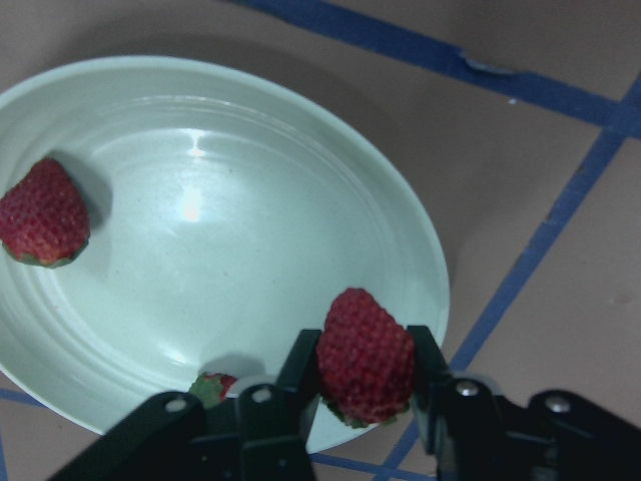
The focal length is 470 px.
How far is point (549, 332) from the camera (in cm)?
22.1
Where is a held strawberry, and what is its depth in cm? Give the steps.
Location: (366, 352)
Edges: (365, 290), (365, 425)
Size in pixels = 425 - 290 = 135 px
True size ≈ 3.7 cm
Depth = focal length * true size / size in pixels = 470 * 3.7 / 135 = 12.9 cm
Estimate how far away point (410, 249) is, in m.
0.17
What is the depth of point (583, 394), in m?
0.24
